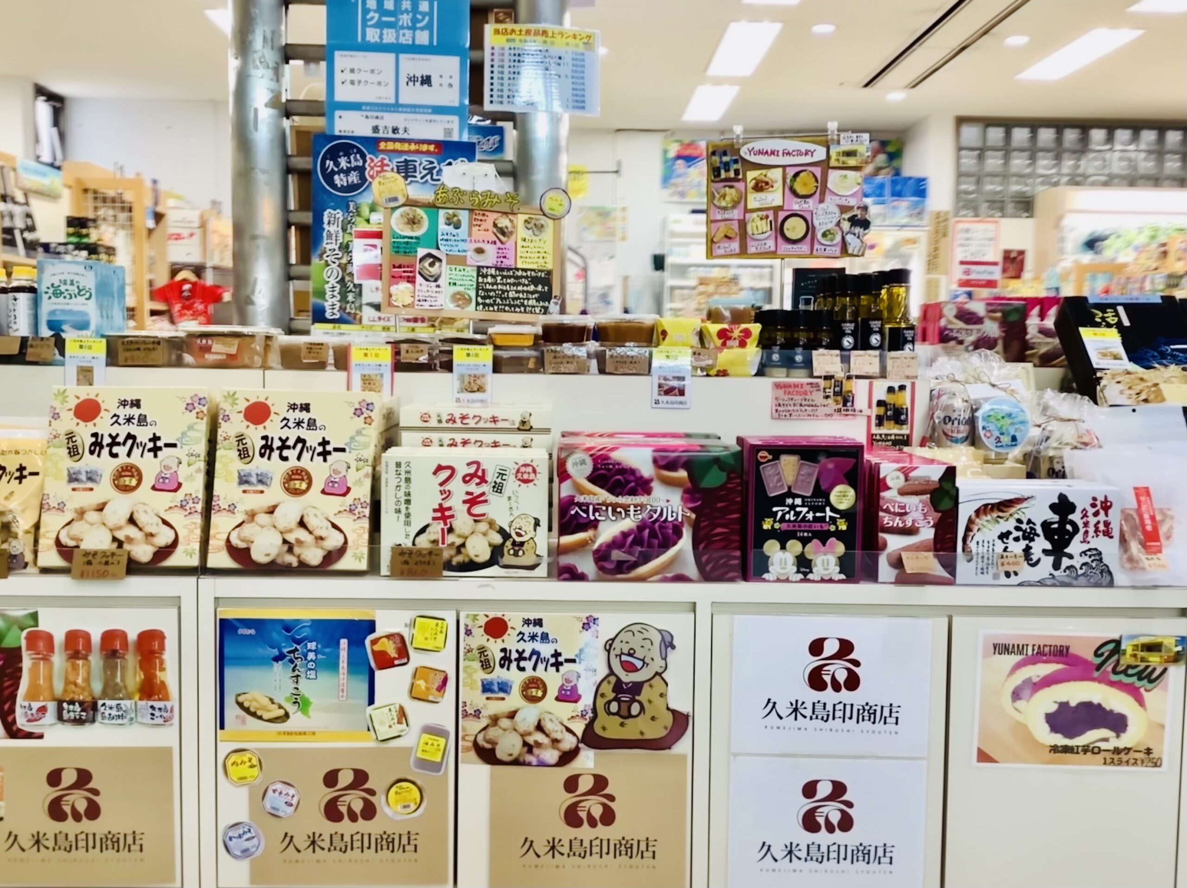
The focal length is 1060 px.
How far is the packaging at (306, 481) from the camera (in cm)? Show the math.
Edges: (295, 391), (295, 569)
Actual span ≈ 27.6 cm
Apparent span = 569 - 391 = 178 px
Depth = focal length × actual span / apparent span = 1060 × 27.6 / 178 = 164.4 cm
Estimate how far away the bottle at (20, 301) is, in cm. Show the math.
Edges: (18, 265), (18, 336)
Actual span ≈ 12.8 cm
Apparent span = 336 - 265 = 71 px
Depth = focal length × actual span / apparent span = 1060 × 12.8 / 71 = 191.1 cm
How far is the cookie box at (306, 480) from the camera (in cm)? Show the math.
Edges: (295, 391), (295, 569)
Actual span ≈ 27.6 cm
Apparent span = 569 - 391 = 178 px
Depth = focal length × actual span / apparent span = 1060 × 27.6 / 178 = 164.4 cm
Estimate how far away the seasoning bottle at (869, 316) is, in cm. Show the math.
Edges: (871, 273), (871, 349)
Actual span ≈ 13.9 cm
Apparent span = 349 - 273 = 76 px
Depth = focal length × actual span / apparent span = 1060 × 13.9 / 76 = 193.9 cm
